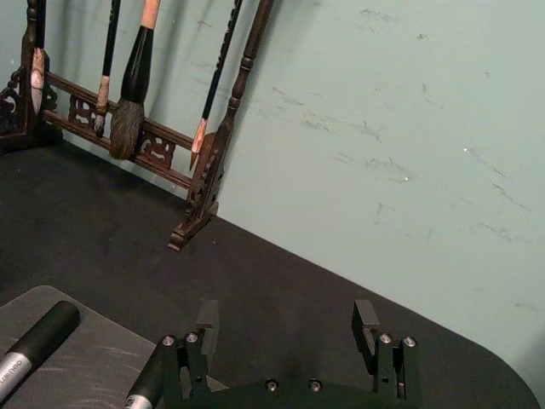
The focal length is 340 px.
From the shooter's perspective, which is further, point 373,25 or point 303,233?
point 303,233

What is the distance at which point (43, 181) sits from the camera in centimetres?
38.4

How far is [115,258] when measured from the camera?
32.1 centimetres

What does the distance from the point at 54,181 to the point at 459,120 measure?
449 millimetres

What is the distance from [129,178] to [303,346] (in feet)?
1.029

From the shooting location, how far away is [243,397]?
0.339 feet

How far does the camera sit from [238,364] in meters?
0.267

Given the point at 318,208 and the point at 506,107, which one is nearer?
the point at 506,107

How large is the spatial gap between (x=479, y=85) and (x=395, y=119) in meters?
0.079

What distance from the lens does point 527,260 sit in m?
0.354

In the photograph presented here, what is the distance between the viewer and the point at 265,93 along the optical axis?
378mm

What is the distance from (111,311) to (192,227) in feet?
0.423

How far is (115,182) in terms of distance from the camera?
0.433 meters

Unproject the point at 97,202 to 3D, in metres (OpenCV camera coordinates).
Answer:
(-0.200, -0.003, 0.385)

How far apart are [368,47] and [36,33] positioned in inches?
13.80

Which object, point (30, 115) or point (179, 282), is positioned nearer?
point (179, 282)

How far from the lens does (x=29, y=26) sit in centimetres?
35.9

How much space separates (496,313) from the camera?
15.10 inches

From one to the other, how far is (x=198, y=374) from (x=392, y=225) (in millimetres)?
313

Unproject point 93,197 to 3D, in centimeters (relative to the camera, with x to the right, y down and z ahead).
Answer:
(-20.7, -0.9, 39.1)

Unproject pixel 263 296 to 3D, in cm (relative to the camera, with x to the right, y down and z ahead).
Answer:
(-0.7, 9.4, 34.6)
